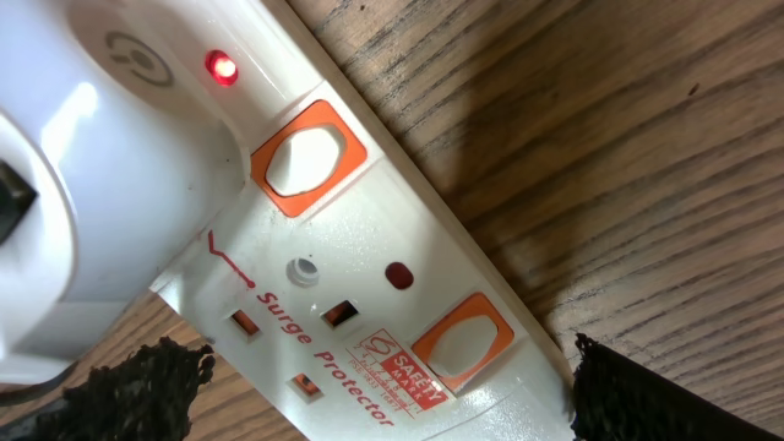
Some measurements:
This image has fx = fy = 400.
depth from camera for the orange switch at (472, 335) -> Roughly 3.6 inches.
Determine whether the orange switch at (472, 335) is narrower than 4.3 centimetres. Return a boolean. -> True
